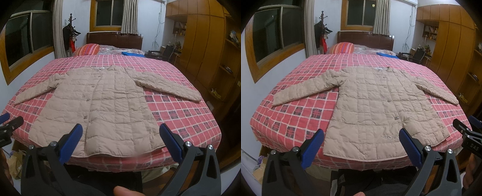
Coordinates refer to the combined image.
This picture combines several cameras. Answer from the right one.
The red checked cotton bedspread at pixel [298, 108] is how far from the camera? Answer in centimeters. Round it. 33cm
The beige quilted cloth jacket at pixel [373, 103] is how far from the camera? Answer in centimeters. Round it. 37cm
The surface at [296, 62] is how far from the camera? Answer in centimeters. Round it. 148cm
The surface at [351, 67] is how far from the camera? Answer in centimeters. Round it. 58cm
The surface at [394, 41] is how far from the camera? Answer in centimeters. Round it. 247cm
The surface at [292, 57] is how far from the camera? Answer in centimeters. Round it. 131cm
